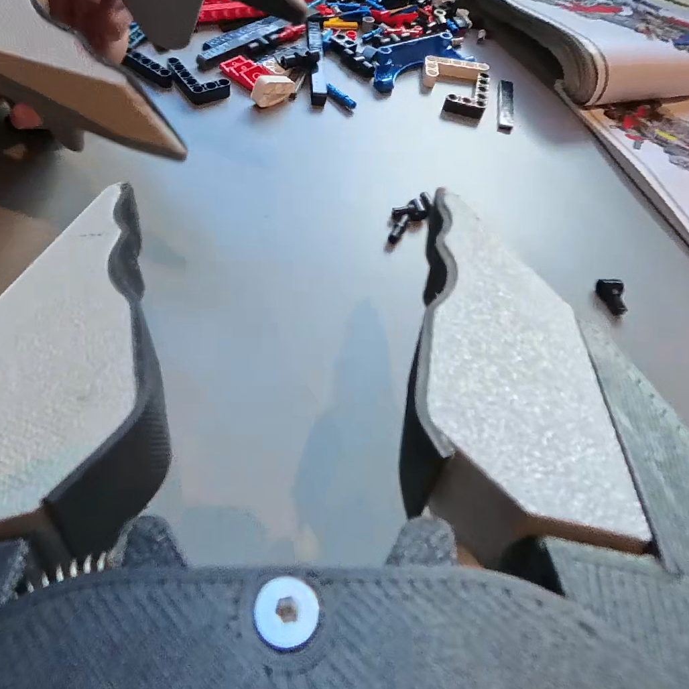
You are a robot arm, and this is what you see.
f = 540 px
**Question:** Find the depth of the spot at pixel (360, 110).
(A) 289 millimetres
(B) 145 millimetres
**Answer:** (A) 289 millimetres

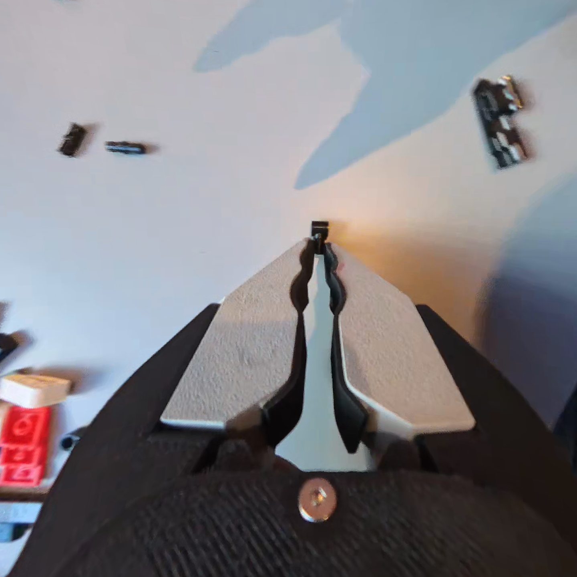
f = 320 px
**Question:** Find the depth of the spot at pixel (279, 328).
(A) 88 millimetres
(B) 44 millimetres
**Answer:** (A) 88 millimetres

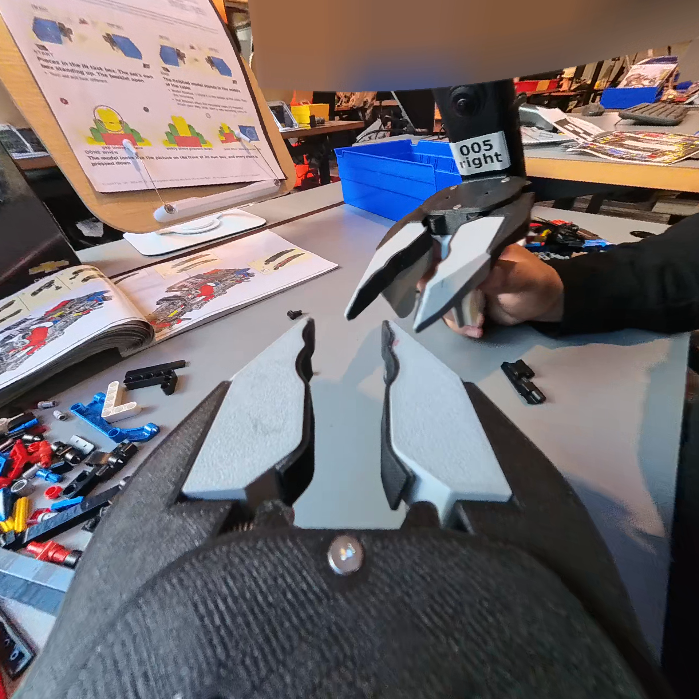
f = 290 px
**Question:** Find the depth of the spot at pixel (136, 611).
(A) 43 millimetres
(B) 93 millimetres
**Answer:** (A) 43 millimetres

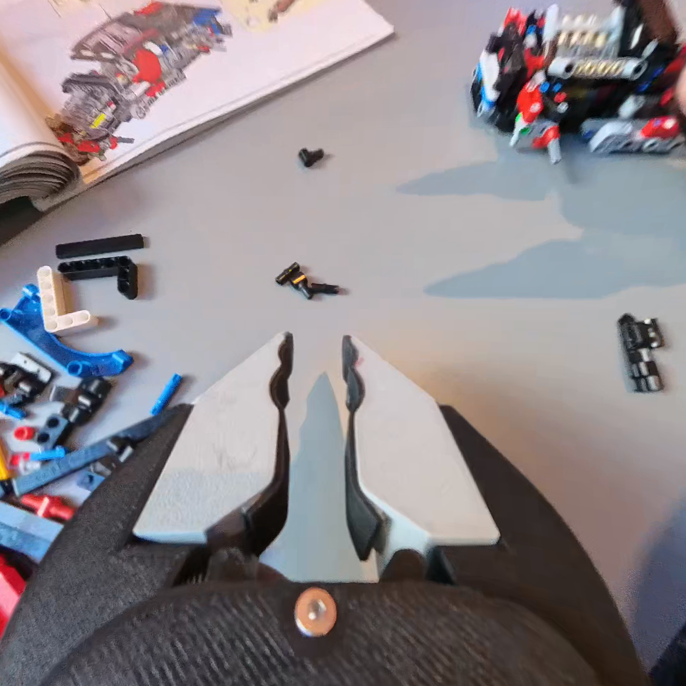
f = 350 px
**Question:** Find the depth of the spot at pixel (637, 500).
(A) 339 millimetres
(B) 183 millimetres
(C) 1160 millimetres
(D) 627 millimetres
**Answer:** (B) 183 millimetres

